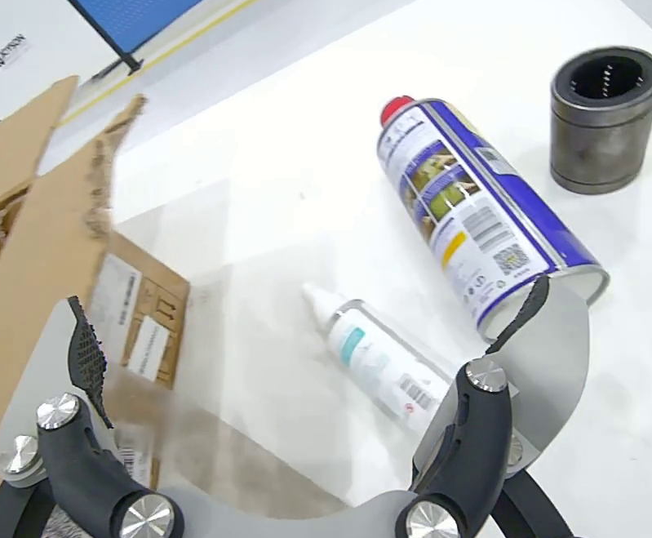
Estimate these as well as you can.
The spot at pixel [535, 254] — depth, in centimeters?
The spot at pixel [535, 254] sits about 18.4cm away.

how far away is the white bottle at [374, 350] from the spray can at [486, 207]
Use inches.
Around 3.9in, point to point.

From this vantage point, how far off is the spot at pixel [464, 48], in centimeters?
That's 36.2cm.

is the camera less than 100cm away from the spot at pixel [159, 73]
no

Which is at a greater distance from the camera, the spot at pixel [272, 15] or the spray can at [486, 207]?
The spot at pixel [272, 15] is the farther one.

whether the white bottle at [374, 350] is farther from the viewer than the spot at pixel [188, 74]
no

